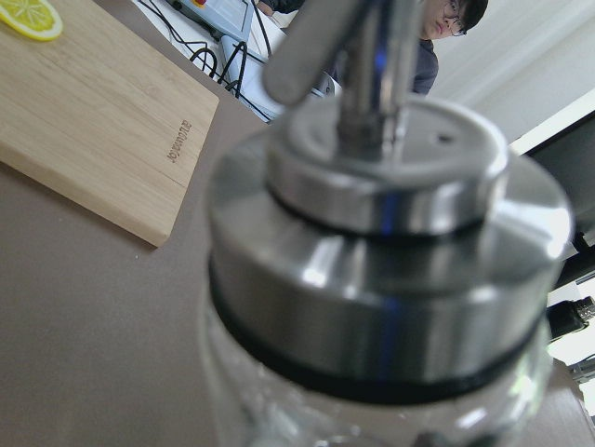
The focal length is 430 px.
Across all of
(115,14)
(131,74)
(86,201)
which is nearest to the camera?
(86,201)

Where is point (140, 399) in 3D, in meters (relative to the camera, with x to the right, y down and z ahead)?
(-0.103, 0.115, 0.279)

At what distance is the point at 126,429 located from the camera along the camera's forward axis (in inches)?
10.36

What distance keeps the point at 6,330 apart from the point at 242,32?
0.80m

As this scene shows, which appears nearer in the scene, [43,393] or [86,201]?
[43,393]

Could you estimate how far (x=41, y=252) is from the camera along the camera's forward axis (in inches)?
11.26

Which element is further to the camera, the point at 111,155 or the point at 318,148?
the point at 111,155

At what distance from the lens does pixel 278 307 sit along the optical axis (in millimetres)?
258

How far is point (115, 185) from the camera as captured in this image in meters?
0.34

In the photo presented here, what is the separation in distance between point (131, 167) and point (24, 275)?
124mm

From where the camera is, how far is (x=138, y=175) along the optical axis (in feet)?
1.18

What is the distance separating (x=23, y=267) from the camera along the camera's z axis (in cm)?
27.3

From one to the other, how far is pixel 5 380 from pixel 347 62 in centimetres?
26.3

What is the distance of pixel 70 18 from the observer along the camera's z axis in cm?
40.7

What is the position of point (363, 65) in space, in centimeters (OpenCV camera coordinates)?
(3.8, -9.2, 25.2)

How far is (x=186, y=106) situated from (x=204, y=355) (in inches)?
10.50

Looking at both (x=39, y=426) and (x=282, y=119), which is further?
(x=282, y=119)

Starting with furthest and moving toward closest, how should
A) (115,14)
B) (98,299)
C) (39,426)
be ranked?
(115,14) > (98,299) > (39,426)

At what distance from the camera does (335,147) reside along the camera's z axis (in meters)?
0.30

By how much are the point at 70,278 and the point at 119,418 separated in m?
0.10

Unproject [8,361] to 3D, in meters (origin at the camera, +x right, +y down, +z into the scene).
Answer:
(-0.163, 0.078, 0.240)

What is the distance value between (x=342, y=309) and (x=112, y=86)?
0.31 metres

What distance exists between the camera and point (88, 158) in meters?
0.33
